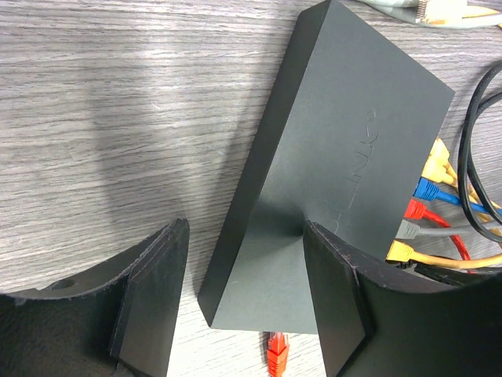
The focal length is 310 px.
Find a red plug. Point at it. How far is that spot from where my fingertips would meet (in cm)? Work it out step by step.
Where the fingertips would meet: at (244, 228), depth ≈ 14.9 cm
Red plug: at (278, 349), depth ≈ 18.7 cm
Ahead = object depth - fingertip depth = 18.7 - 14.9 = 3.8 cm
Right of the fingertips ≈ 1.9 cm
Down from the fingertips ≈ 7.9 cm
Total distance = sqrt(ahead^2 + right^2 + down^2) = sqrt(3.8^2 + 1.9^2 + 7.9^2) = 9.0 cm
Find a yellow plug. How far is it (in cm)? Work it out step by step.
Position in the image: (400, 251)
Edge pixels: (397, 261), (404, 244)
Span in pixels = sqrt((404 - 397)^2 + (261 - 244)^2) = 18 px
Actual span ≈ 1.2 cm
Depth = focal length * actual span / span in pixels = 310 * 1.2 / 18 = 20.7 cm
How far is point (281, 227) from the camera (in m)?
0.146
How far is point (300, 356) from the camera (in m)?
0.213
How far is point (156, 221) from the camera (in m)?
0.147
